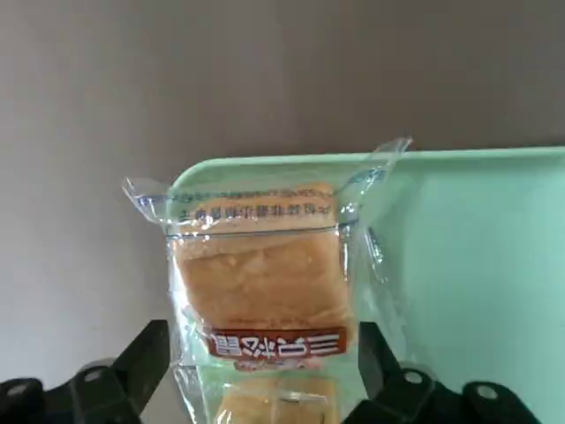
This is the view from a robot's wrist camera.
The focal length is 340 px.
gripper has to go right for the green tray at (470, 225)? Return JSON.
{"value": true}
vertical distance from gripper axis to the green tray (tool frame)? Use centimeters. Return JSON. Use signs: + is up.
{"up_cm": 4.5}
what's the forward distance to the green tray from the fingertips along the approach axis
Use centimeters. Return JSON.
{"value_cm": 1.8}
